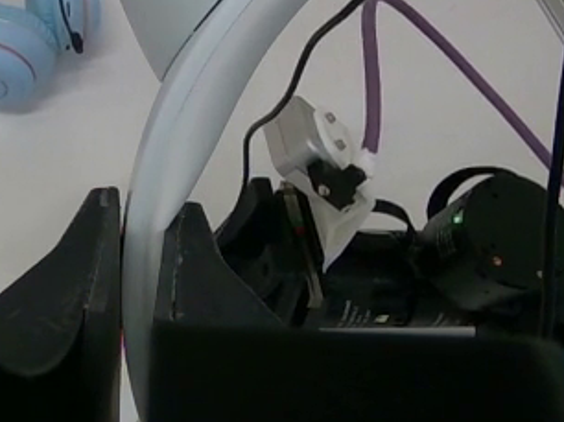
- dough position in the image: no dough in view
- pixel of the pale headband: <196, 48>
